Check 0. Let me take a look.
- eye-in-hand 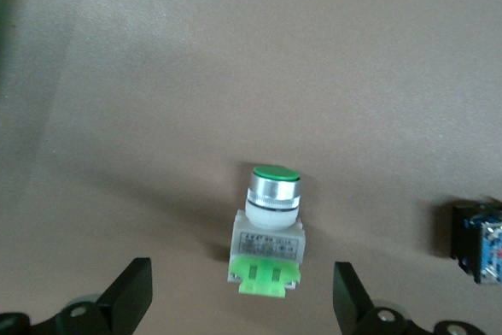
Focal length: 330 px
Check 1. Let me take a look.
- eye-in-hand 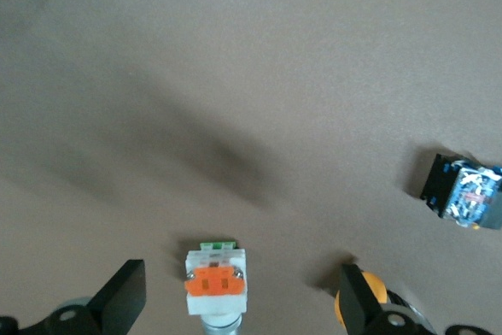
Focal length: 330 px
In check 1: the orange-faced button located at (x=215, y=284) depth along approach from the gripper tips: 31 millimeters
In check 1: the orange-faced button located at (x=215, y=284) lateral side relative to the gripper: left
